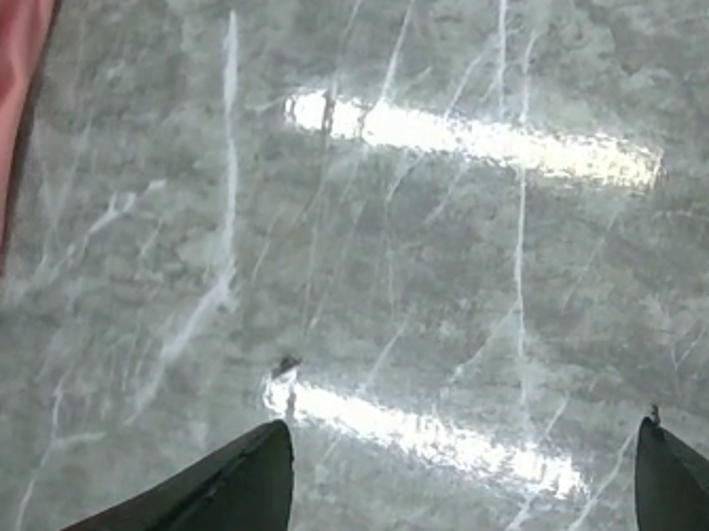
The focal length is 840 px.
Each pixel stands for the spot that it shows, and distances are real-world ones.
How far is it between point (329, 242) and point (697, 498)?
203 millimetres

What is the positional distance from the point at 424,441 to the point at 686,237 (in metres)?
0.11

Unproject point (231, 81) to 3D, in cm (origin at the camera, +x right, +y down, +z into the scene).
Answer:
(-4.1, -6.3, 30.5)

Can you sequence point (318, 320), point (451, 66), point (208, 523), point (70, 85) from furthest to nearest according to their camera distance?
1. point (70, 85)
2. point (318, 320)
3. point (451, 66)
4. point (208, 523)

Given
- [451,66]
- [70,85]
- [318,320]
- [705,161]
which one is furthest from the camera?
[70,85]

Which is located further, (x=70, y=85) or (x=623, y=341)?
(x=70, y=85)

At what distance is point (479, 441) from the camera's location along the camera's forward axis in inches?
10.64

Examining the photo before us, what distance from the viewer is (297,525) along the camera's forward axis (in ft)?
1.01

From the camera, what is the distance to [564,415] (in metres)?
0.26

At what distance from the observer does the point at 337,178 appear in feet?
0.95

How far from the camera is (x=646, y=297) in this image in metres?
0.24

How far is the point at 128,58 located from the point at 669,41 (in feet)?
0.64

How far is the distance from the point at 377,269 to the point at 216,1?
10.9cm

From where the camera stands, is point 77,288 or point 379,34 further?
point 77,288

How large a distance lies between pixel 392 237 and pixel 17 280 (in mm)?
172

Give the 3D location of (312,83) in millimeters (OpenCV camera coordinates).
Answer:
(-13, -60, 290)

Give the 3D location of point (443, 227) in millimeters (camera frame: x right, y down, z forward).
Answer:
(29, -12, 271)

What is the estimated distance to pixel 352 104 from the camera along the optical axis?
11.16 inches

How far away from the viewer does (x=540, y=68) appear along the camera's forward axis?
252mm

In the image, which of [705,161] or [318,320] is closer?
[705,161]

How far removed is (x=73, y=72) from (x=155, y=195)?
2.28 inches

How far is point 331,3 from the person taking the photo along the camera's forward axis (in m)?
0.28

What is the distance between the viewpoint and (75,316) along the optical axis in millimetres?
351
